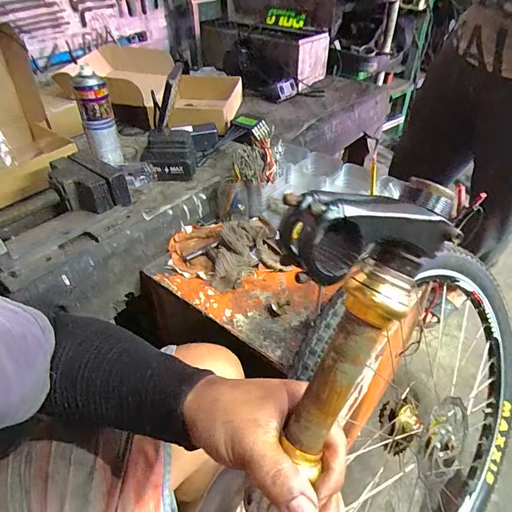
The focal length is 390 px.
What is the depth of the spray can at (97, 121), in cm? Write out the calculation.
Endpoints: (84, 65), (110, 165)
Physical span ≈ 21.8 cm
Span in pixels = sqrt((110 - 84)^2 + (165 - 65)^2) = 103 px
Distance = focal length * physical span / span in pixels = 390 * 21.8 / 103 = 82.5 cm
